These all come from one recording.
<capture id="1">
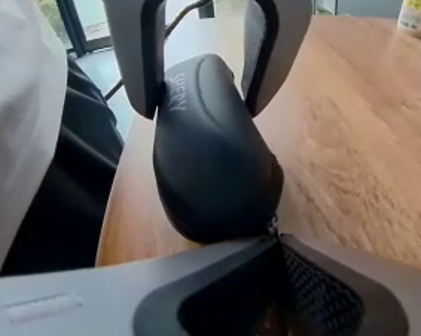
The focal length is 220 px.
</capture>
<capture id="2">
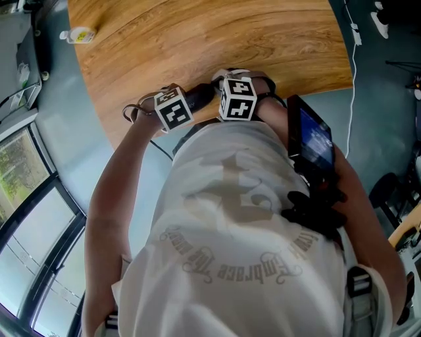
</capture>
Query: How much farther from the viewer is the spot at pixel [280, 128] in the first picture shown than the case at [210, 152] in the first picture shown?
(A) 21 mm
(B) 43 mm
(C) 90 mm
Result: (C) 90 mm
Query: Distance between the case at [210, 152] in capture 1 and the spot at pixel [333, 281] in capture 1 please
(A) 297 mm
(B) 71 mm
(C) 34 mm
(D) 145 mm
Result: (B) 71 mm
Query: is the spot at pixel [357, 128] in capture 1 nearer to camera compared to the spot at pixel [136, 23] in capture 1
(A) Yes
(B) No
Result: (B) No
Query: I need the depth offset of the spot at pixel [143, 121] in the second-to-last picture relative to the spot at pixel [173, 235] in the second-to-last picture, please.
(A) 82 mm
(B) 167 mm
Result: (A) 82 mm
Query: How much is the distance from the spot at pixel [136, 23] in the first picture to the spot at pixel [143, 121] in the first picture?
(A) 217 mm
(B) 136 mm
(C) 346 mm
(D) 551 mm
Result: (B) 136 mm
